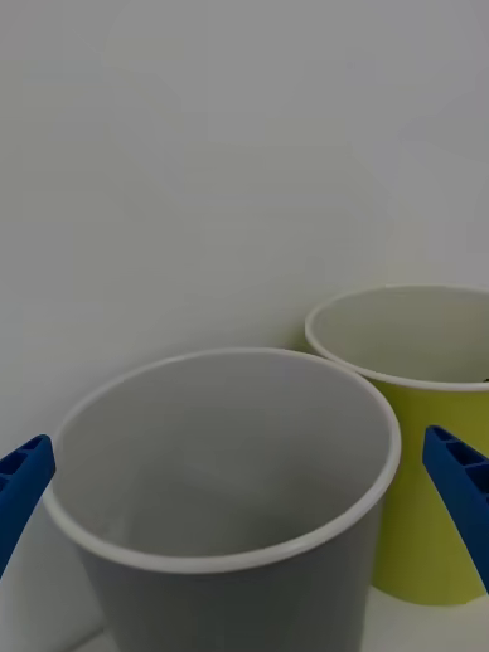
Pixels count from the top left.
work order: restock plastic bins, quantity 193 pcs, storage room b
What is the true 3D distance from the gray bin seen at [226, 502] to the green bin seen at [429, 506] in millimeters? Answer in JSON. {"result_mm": 158}
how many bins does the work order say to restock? the work order says to restock 193 pcs.
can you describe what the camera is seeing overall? two round, open-topped containers stand next to each other on a pale surface, a gray one in front and a yellow-green one behind it to the right. a plain wall fills the background, and a blue gripper finger pokes in from each side.
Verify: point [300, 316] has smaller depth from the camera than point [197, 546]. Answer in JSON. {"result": false}
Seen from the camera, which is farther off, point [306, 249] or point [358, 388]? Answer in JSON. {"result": "point [306, 249]"}
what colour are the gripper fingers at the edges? dark blue
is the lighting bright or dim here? it's fairly dim, with soft, flat light over everything.
